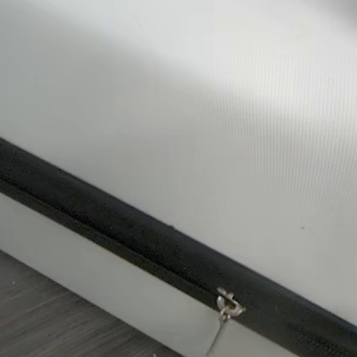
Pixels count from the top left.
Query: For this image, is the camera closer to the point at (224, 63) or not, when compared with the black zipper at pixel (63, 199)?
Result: yep
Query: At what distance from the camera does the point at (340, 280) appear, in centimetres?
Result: 14.0 cm
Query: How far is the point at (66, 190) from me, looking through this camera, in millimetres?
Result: 202 mm
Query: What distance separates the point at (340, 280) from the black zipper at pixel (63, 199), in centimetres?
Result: 12.8 cm
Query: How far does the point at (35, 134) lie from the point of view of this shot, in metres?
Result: 0.196 m
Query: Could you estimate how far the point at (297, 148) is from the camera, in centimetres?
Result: 12.6 cm
